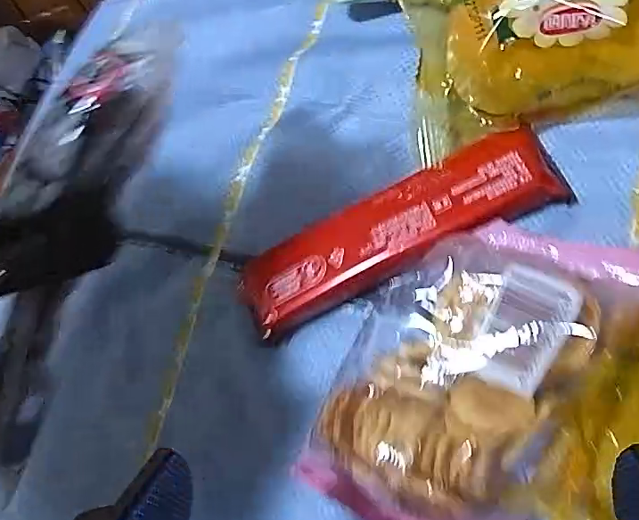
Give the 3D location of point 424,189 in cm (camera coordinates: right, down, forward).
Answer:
(3.5, -2.4, 18.4)

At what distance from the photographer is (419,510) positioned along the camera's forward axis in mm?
138

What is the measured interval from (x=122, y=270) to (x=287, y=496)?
0.423 feet

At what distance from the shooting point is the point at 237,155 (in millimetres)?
236

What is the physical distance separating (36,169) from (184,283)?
0.099 metres

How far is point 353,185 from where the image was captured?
20.6 cm

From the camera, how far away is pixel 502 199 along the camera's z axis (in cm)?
17.2

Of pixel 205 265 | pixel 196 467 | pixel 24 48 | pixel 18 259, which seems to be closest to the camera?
pixel 18 259

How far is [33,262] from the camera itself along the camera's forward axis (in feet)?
0.394

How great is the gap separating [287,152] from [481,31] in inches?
3.73

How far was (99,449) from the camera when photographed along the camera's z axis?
0.221 metres

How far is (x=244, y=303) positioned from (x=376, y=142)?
7.9 centimetres

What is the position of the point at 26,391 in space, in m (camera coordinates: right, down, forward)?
(-0.156, 0.064, 0.253)

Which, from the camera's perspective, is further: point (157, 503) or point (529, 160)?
point (529, 160)

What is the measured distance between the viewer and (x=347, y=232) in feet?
0.632

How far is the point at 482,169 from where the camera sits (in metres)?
0.177

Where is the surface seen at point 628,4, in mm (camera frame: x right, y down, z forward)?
(93, -83, 140)

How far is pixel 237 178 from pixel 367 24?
0.294 feet

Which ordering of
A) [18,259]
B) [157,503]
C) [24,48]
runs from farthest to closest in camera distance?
[24,48] → [18,259] → [157,503]

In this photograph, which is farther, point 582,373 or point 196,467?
point 196,467

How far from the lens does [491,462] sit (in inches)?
5.14

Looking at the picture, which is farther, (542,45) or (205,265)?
(205,265)

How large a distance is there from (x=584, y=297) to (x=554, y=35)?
83 millimetres
